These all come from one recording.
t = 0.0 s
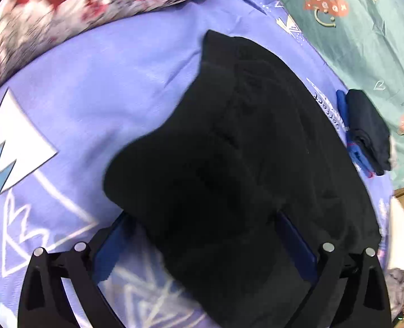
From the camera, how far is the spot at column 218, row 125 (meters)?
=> 0.148 m.
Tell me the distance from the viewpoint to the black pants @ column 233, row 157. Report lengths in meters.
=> 0.139 m.
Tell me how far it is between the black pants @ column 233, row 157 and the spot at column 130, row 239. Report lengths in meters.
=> 0.099 m.
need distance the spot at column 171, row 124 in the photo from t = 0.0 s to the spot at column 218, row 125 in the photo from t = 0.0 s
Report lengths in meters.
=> 0.041 m.
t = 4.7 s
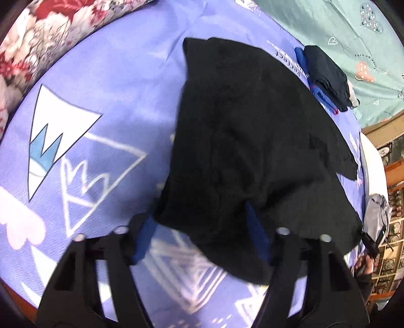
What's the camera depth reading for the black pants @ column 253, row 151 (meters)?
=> 0.150 m.
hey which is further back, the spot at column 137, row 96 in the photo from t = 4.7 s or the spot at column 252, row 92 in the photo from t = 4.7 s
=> The spot at column 252, row 92 in the photo from t = 4.7 s.
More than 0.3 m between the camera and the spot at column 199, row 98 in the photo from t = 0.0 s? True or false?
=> False.
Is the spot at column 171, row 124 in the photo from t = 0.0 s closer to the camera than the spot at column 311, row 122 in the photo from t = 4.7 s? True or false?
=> True.
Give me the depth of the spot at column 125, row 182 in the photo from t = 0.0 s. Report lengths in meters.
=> 0.108 m.
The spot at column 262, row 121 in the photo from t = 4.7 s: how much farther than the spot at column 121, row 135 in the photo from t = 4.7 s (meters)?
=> 0.047 m.
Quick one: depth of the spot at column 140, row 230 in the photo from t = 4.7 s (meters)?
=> 0.076 m.
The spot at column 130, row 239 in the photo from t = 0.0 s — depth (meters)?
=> 0.100 m.
